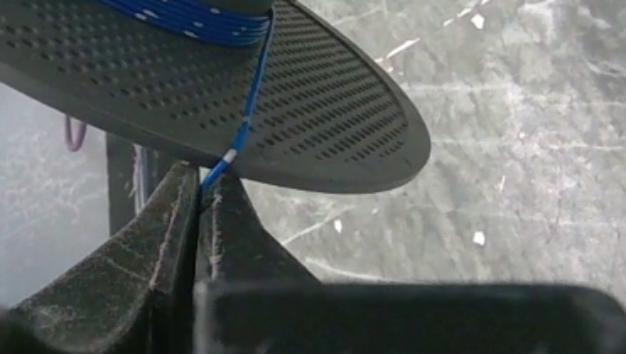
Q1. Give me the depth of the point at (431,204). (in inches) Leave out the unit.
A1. 15.7

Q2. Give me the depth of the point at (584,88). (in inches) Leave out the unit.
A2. 13.6

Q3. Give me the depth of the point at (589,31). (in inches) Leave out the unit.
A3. 13.7

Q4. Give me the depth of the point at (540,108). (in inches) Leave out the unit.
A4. 14.2

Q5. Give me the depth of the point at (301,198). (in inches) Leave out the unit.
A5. 18.6

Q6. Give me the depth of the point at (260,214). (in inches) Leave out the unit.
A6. 19.5

